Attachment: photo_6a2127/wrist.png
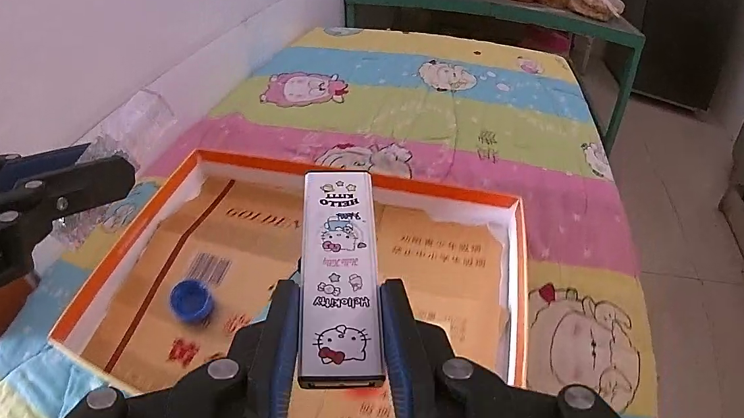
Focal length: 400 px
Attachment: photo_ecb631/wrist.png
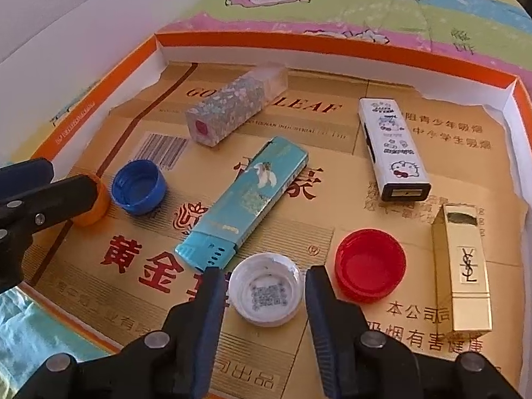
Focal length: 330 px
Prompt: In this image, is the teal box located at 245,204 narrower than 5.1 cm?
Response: yes

